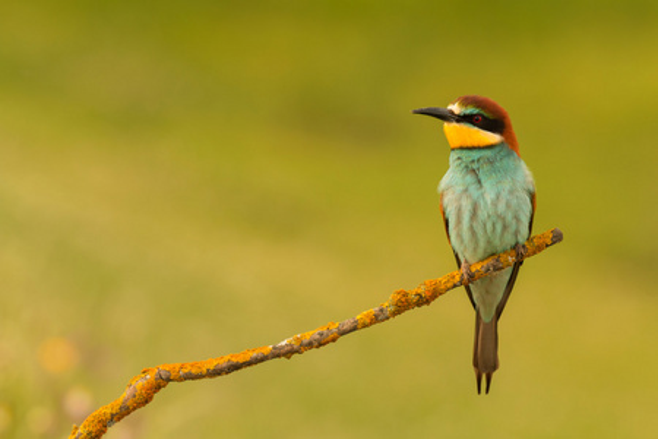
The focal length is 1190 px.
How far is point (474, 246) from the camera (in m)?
0.948
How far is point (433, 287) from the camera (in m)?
0.785
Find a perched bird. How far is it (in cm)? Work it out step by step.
Pixel: (483, 209)
Opposite edges: (474, 95), (489, 388)
Size in pixels = sqrt((489 - 474)**2 + (388 - 95)**2) = 293 px
Actual size ~ 23.0 cm
Depth = focal length * actual size / size in pixels = 1190 * 23.0 / 293 = 93.4 cm
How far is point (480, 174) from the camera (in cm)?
92.9
